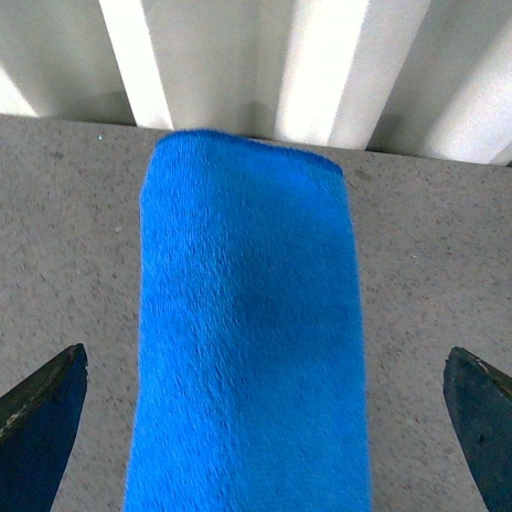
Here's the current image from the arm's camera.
Input: In the eye-in-hand camera, how far vertically is the towel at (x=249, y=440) from the gripper's approach line? Use a full sentence.
Output: The up/down offset of the towel from the tool axis, in the end effector's frame, is 76 mm down.
Input: What is the remaining forward travel for the fingers to reach the towel? Use a full sentence.
Output: In the pointing direction, the distance still to close between the jaws and the towel is 40 mm.
